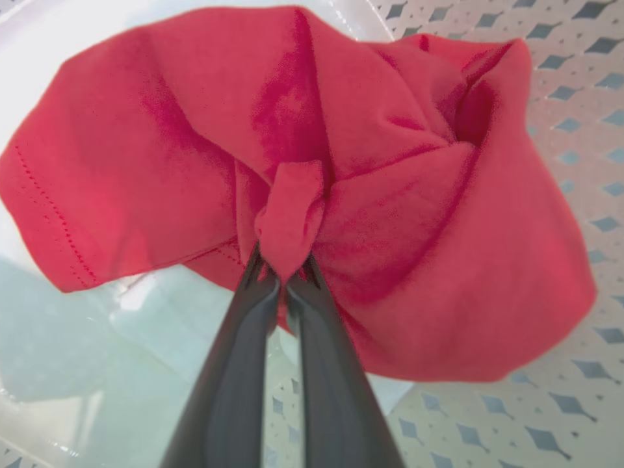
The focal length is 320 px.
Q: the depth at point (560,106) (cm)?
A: ~13.2 centimeters
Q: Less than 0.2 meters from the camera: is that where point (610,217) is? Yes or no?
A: yes
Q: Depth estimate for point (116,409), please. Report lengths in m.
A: ~0.145 meters
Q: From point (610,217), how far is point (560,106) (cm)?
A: ~4.7 centimeters
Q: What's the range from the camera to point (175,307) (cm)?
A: ~15.0 centimeters
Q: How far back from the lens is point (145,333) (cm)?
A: ~14.7 centimeters
